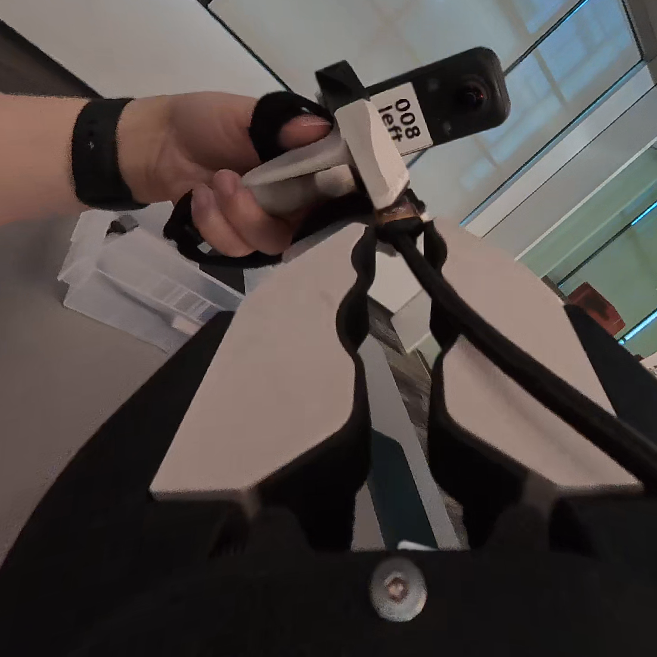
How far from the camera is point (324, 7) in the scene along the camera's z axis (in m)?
2.478

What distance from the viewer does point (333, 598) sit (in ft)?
0.181

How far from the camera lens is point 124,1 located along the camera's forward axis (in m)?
2.286

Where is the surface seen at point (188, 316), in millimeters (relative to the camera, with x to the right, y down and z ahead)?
(-123, -19, 478)

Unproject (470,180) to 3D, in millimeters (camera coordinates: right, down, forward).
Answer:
(1100, -1148, 3381)

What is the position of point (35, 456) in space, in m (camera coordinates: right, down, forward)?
(-0.180, 0.074, 0.361)

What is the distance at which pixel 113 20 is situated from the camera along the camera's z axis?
7.668ft

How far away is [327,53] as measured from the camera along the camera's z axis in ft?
8.690

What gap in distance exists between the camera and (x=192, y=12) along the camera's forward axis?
2.359 m

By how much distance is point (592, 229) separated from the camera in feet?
11.017

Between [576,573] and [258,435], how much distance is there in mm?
45

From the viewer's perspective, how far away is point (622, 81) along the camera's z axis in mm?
2988

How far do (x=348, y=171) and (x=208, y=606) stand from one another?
0.625ft

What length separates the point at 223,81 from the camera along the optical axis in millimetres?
2599
